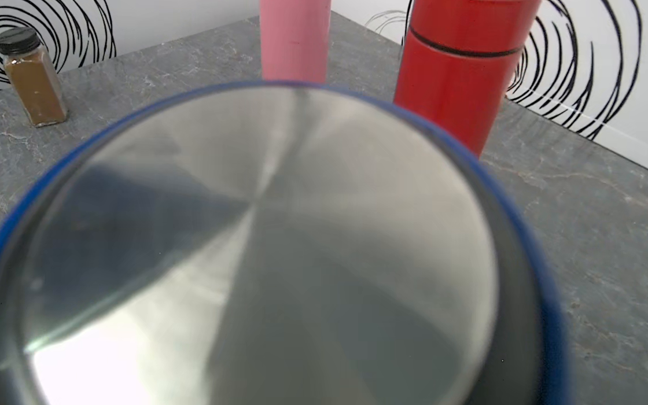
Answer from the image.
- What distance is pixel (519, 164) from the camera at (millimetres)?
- The camera is 457 millimetres from pixel (519, 164).
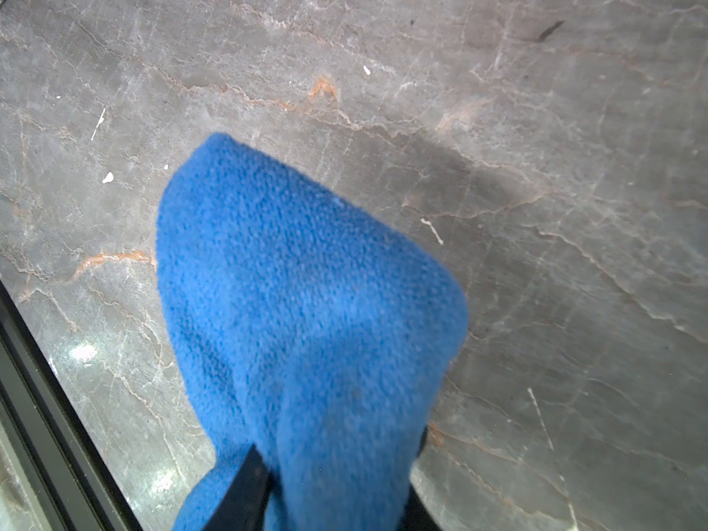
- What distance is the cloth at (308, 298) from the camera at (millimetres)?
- The camera is 69 millimetres from the cloth at (308, 298).
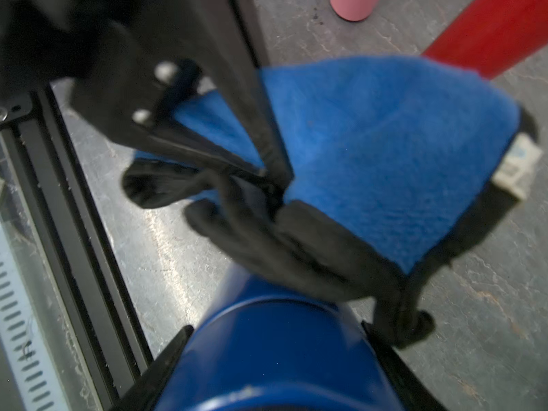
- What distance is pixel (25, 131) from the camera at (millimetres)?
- The camera is 280 millimetres from pixel (25, 131).
